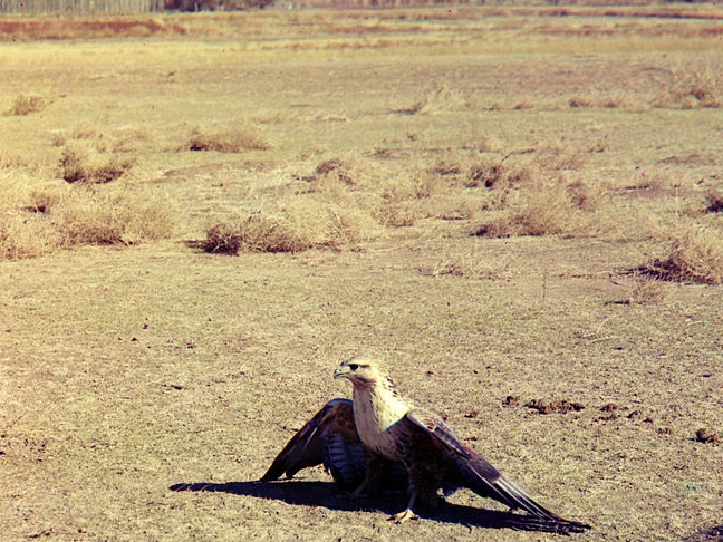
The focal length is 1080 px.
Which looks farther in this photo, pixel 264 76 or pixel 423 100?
pixel 264 76

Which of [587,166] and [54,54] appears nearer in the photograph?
[587,166]

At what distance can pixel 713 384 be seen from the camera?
7174mm

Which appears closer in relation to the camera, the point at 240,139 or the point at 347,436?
the point at 347,436

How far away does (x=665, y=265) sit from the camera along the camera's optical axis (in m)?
10.4

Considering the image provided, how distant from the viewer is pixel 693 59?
129 ft

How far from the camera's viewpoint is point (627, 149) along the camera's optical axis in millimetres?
19369

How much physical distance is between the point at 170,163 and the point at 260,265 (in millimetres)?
7722

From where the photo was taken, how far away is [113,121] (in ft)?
83.5

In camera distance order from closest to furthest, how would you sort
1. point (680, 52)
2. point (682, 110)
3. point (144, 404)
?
point (144, 404) < point (682, 110) < point (680, 52)

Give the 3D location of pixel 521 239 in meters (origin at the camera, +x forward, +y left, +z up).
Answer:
(12.33, -1.84, 0.37)

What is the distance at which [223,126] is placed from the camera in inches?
871

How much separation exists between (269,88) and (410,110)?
794cm

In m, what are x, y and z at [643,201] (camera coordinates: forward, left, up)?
(14.34, -3.79, 0.94)

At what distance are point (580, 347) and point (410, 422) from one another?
135 inches

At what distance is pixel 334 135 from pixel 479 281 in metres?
12.4

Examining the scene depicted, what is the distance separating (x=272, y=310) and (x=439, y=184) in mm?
7250

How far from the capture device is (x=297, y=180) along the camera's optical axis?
1624 cm

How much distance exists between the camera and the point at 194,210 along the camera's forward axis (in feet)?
46.8

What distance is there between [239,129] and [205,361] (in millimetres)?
13004

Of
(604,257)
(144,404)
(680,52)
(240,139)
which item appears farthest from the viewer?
(680,52)

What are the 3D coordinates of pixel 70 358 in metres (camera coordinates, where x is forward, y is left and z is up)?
(8.03, 2.11, -0.64)

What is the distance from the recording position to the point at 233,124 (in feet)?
74.3
